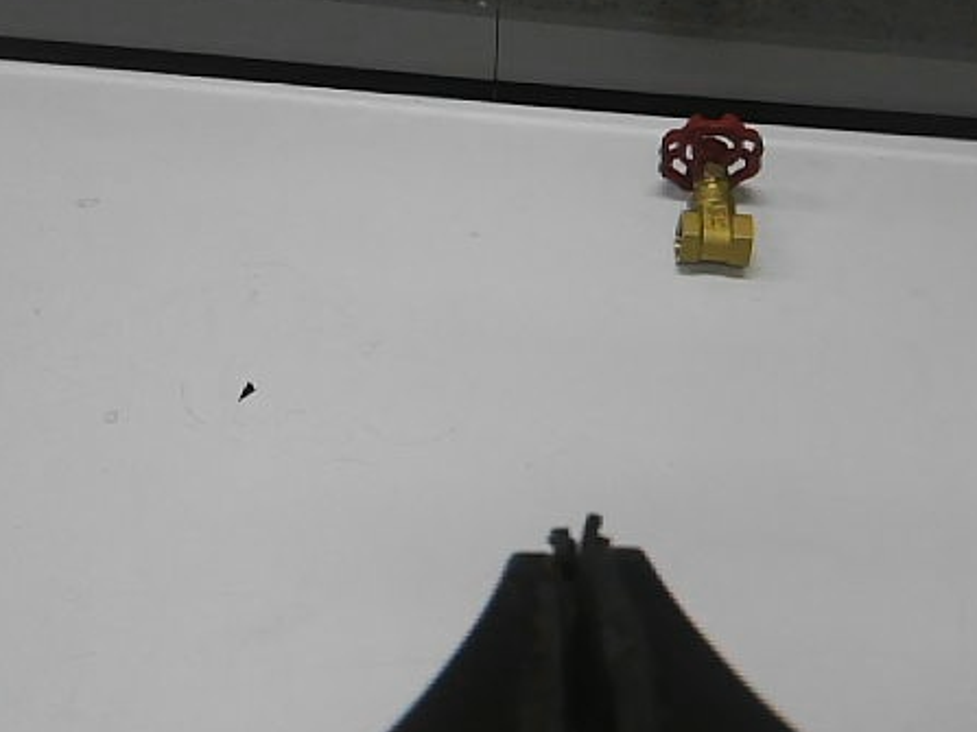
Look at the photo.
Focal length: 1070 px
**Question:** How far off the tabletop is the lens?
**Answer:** It's 32.9 cm up.

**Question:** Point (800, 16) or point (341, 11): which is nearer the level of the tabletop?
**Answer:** It's point (341, 11).

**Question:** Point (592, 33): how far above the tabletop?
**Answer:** It's 4.5 cm up.

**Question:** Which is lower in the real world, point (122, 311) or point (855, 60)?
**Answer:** Point (122, 311) is lower.

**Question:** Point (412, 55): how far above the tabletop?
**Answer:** Its height is 2.1 cm.

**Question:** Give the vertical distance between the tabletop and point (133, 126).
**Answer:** It's 0.0 cm up.

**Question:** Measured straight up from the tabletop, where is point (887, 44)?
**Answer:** Its height is 5.4 cm.

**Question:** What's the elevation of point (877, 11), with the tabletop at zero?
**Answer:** Its height is 7.2 cm.

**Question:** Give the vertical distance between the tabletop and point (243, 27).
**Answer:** It's 2.9 cm up.

